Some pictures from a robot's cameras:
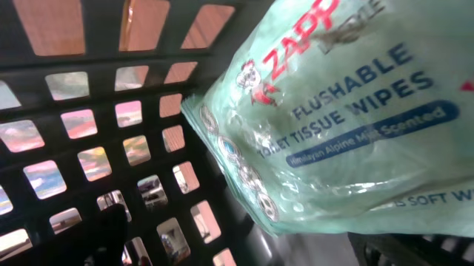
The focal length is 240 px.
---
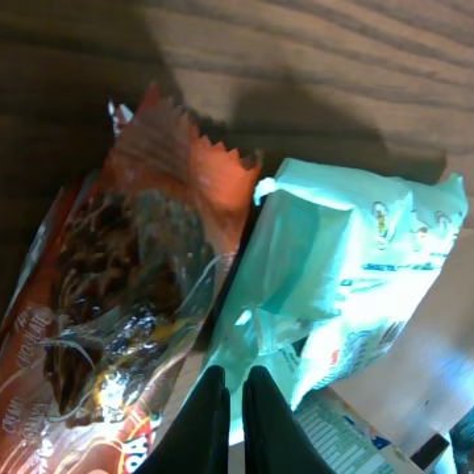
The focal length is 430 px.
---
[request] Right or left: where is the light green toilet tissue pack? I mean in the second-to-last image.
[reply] right
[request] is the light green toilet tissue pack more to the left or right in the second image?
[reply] right
